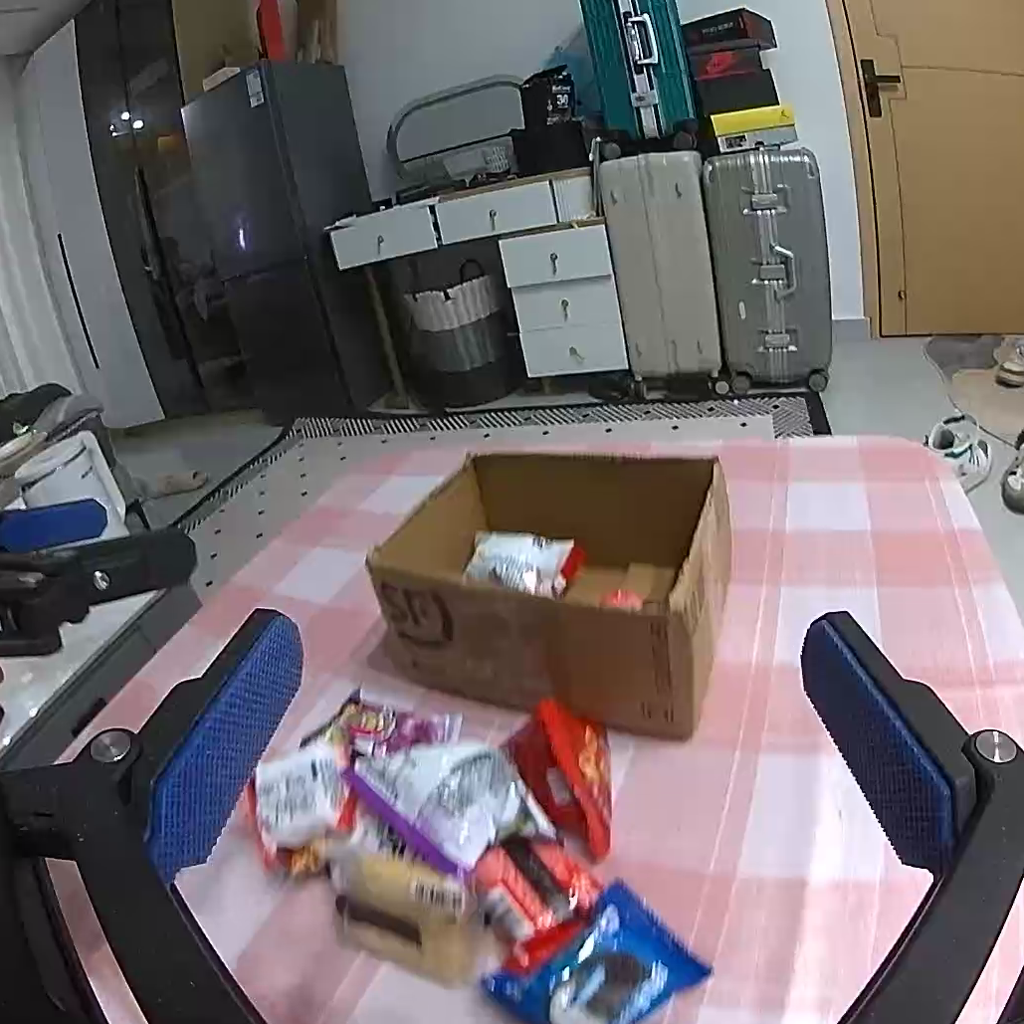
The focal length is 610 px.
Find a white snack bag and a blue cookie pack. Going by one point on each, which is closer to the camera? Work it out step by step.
White snack bag: pixel (519, 561), depth ~ 46.0 cm
Blue cookie pack: pixel (594, 969), depth ~ 19.4 cm
Comparison: 19.4 < 46.0
Answer: blue cookie pack
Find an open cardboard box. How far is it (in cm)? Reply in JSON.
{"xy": [554, 636], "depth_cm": 34.5}
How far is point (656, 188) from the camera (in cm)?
184.0
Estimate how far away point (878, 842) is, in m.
0.247
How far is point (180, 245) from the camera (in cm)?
255.2
